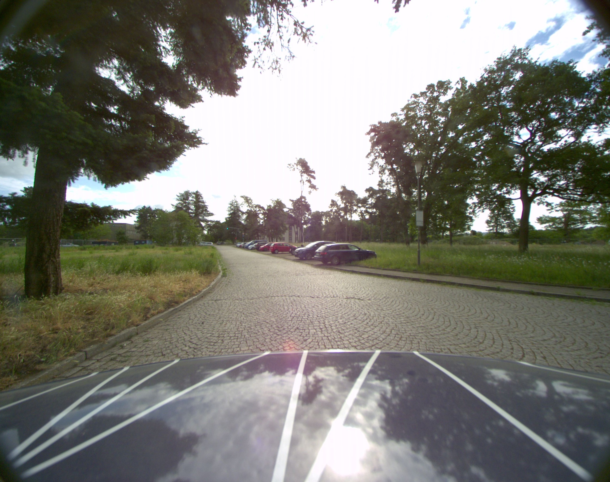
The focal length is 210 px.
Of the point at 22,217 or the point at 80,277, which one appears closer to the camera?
the point at 22,217

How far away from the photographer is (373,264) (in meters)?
12.7

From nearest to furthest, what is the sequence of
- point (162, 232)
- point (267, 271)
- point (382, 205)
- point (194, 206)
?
point (267, 271)
point (162, 232)
point (382, 205)
point (194, 206)

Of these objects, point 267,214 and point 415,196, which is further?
point 267,214

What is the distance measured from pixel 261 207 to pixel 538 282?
68023 mm

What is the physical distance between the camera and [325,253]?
14.1 metres

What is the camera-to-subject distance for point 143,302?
515 cm

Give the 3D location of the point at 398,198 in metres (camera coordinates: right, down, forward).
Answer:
(12.95, -6.31, 30.05)

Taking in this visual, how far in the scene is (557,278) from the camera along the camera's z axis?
7.64 metres

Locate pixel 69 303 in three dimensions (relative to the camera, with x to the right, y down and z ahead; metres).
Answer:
(-4.73, 1.19, 4.27)

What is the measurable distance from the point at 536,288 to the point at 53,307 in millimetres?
13117

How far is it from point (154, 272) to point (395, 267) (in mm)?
11381

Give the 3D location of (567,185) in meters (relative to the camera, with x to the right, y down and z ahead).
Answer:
(23.19, -5.18, 19.04)

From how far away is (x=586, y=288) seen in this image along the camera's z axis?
22.5 feet

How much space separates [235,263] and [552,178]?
87.7 ft

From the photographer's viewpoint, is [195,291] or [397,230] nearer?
[195,291]

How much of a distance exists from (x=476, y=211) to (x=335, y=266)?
702 inches

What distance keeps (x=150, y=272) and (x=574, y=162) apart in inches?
1049

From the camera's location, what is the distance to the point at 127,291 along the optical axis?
5886 mm

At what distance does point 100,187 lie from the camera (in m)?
4.51

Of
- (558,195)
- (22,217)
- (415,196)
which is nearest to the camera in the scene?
(22,217)

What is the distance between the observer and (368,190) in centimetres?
7258

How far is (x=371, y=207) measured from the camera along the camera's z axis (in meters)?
69.5
